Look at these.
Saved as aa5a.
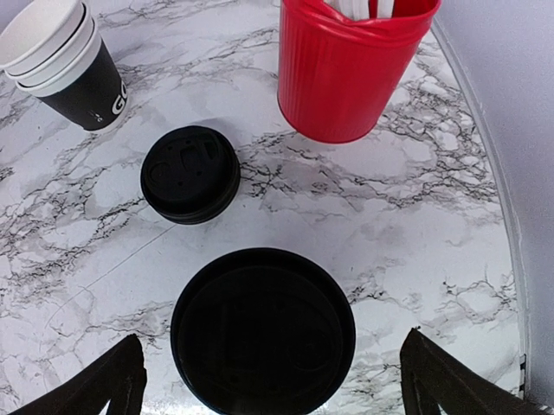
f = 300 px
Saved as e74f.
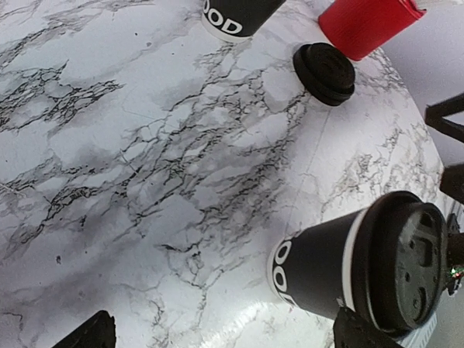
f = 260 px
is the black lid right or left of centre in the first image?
left
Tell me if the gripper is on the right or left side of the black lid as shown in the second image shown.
left
